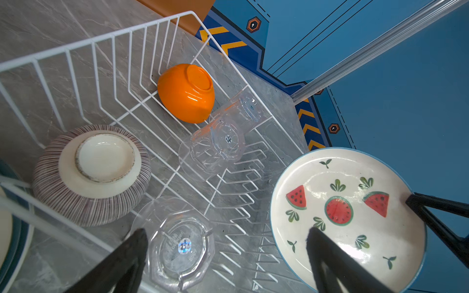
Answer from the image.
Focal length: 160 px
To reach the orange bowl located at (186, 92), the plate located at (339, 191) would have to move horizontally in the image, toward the left.
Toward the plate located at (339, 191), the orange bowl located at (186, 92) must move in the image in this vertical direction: down.
